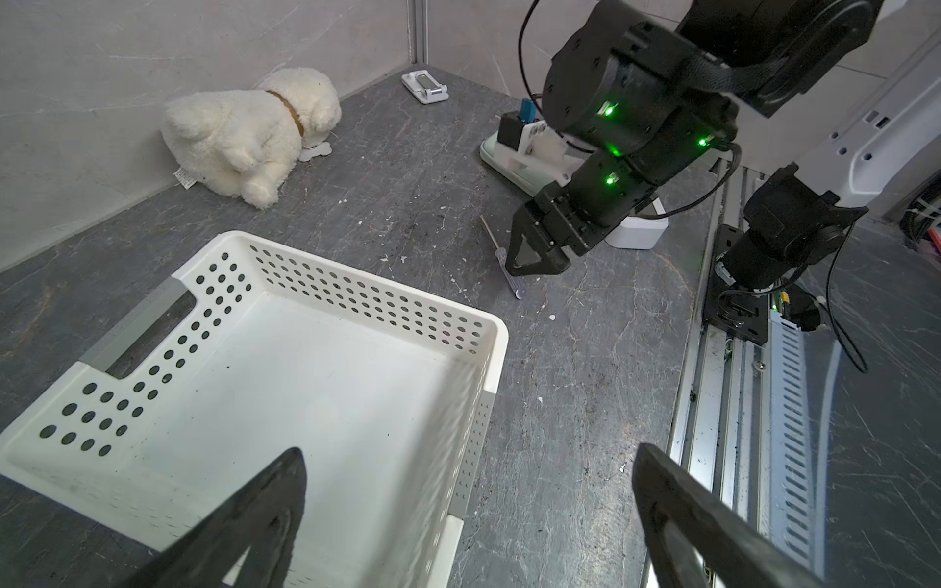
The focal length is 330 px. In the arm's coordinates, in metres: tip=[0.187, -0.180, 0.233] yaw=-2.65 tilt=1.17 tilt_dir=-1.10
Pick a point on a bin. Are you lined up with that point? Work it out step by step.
Bin: at (357, 387)
Where the gripper would land if lowered straight down: (458, 529)
Offset right in the picture ≈ -0.104 m
Offset up in the picture ≈ 0.118 m
Picture right, in the arm's axes = (cos(yaw), sin(yaw)) = (cos(-2.65), sin(-2.65)) = (-0.882, -0.472)
Picture up, in the arm's axes = (-sin(yaw), cos(yaw)) = (0.472, -0.882)
Move = offset right × picture right + offset up × picture up = -0.104 × (-0.882, -0.472) + 0.118 × (0.472, -0.882) = (0.147, -0.055) m
New position = tip + move = (0.187, -0.180) + (0.147, -0.055) = (0.334, -0.235) m
Distance to move = √(0.147² + (-0.055)²) = 0.157 m
Lined up (within 0.02 m)? 0.157 ≥ 0.02, so no
